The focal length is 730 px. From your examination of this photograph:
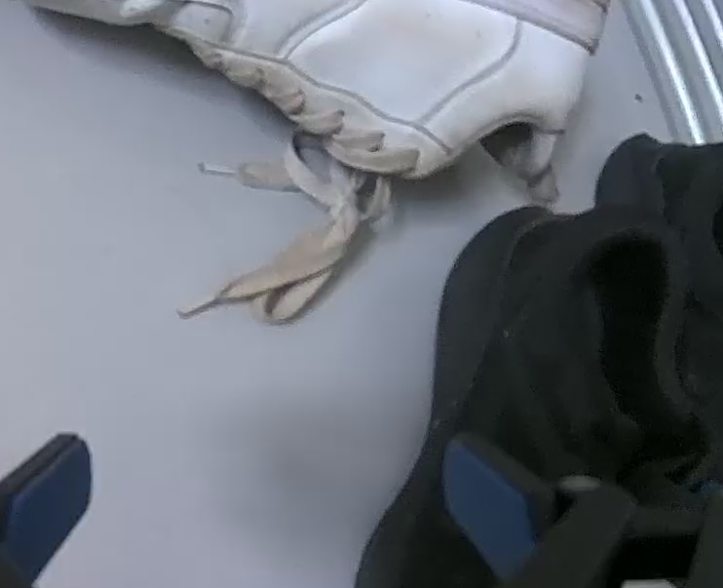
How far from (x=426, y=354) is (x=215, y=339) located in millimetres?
110

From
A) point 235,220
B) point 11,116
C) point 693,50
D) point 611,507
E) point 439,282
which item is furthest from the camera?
point 693,50

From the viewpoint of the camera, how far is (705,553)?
0.246 feet

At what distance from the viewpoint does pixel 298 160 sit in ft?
1.035

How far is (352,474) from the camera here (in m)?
0.324

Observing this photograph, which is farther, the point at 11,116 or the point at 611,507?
the point at 11,116

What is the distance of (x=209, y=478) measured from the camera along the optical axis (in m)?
0.287

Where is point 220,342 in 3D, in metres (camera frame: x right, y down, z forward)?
(-0.059, 0.021, 0.300)

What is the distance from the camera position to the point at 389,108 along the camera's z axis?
23.7 centimetres

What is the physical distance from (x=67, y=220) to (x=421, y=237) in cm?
17.5

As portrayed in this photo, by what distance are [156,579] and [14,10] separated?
249mm

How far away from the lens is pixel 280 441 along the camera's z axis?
307 mm

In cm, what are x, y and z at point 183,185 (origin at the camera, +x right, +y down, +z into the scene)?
(-7.6, -4.6, 30.1)

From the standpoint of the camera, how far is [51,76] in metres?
0.275

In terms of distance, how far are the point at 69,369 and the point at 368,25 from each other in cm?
16.9

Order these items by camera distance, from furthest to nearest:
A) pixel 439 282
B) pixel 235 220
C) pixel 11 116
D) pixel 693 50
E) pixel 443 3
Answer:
pixel 693 50 → pixel 439 282 → pixel 235 220 → pixel 11 116 → pixel 443 3

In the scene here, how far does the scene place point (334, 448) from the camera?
32.1cm

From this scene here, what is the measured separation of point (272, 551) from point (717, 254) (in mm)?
280

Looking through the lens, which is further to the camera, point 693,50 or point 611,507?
point 693,50

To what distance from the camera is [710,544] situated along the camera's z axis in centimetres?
7.7

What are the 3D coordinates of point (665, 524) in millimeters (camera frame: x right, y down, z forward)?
(40, 30, 85)

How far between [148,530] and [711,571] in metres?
0.243

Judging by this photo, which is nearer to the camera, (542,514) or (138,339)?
(542,514)
